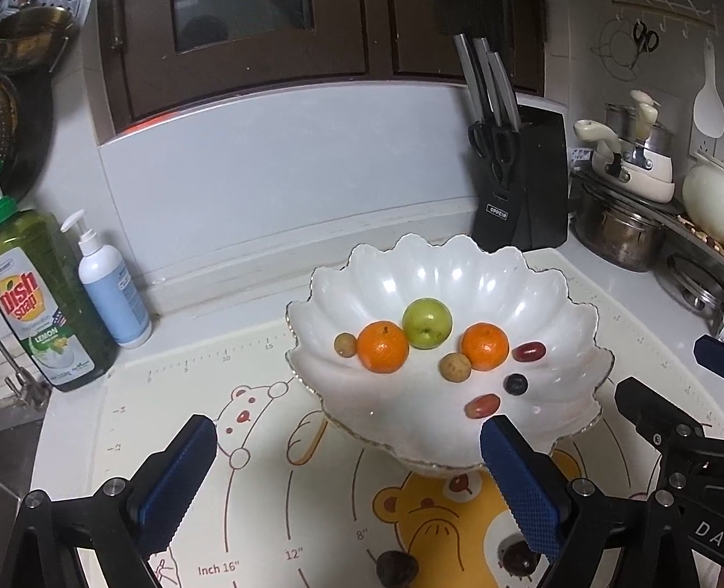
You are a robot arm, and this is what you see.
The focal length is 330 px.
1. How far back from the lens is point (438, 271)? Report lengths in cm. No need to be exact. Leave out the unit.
37
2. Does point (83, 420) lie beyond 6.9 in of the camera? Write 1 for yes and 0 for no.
1
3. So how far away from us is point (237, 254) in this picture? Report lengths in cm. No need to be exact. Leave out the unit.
42
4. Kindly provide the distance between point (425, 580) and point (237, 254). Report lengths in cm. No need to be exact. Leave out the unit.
42
